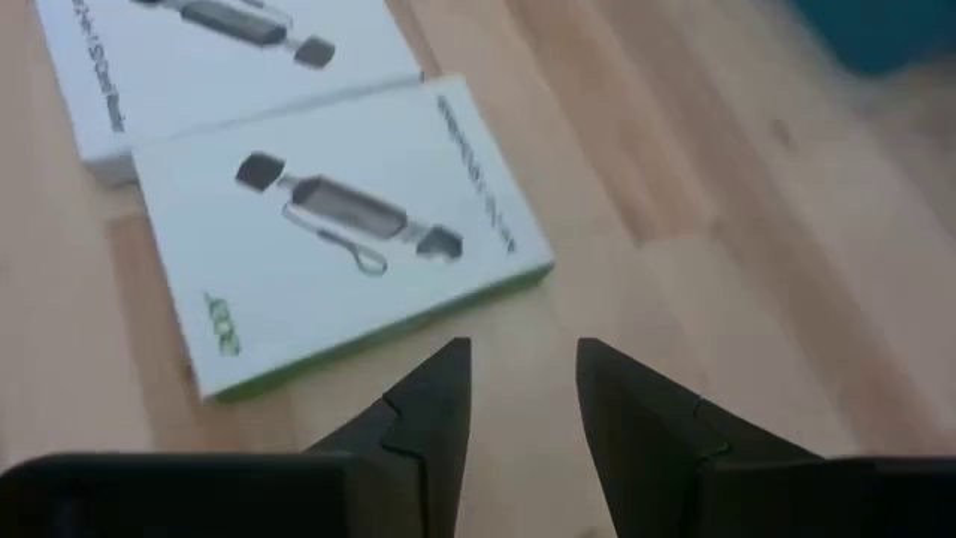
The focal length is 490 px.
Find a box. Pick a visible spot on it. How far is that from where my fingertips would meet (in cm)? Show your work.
Where the fingertips would meet: at (526, 353), depth ≈ 10.9 cm
Box: at (344, 218), depth ≈ 16.1 cm
Forward = object depth − fingertip depth = 16.1 − 10.9 = 5.2 cm
Right of the fingertips ≈ -5.5 cm
Down from the fingertips ≈ -3.6 cm
Distance = √(forward² + right² + down²) = √(5.2² + (-5.5)² + (-3.6)²) = 8.4 cm
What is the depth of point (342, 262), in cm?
15.5
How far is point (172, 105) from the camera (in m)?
0.17
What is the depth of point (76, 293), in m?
0.15
